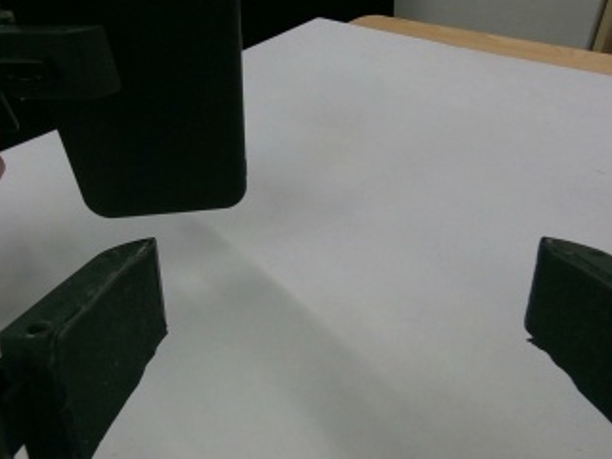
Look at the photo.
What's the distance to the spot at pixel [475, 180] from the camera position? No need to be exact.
About 27 centimeters.

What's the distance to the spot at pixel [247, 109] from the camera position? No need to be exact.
About 39 centimeters.

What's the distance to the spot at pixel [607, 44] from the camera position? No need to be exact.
About 123 centimeters.

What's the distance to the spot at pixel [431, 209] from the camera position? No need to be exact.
About 26 centimeters.

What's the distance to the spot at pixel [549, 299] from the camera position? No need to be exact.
About 8 centimeters.

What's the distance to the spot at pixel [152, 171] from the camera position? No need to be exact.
About 18 centimeters.

